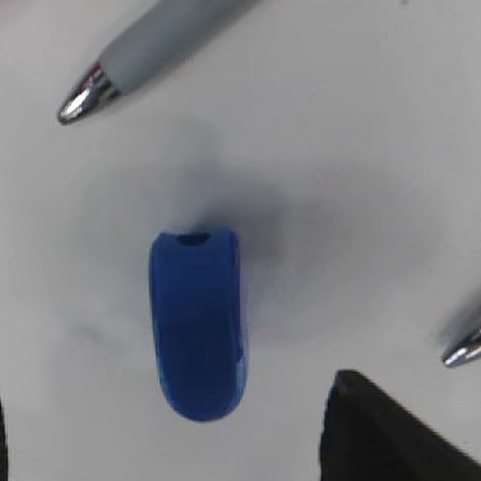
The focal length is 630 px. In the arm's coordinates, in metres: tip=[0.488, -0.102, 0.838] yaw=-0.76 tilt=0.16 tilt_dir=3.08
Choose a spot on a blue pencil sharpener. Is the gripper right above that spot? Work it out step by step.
Blue pencil sharpener: at (196, 323)
Where the gripper would land: (167, 342)
Error right in the picture ≈ 0.006 m
Error up in the picture ≈ 0.004 m
Picture right, in the arm's axes = (cos(yaw), sin(yaw)) = (cos(-0.76), sin(-0.76)) = (0.725, -0.689)
Picture up, in the arm's axes = (-sin(yaw), cos(yaw)) = (0.689, 0.725)
Move = error right × picture right + error up × picture up = 0.006 × (0.725, -0.689) + 0.004 × (0.689, 0.725) = (0.007, -0.001) m
Target = tip + move = (0.488, -0.102) + (0.007, -0.001) = (0.495, -0.103) m
Distance to move = √(0.007² + (-0.001)²) = 0.007 m
Lined up (within 0.02 m)? 0.007 < 0.02, so yes
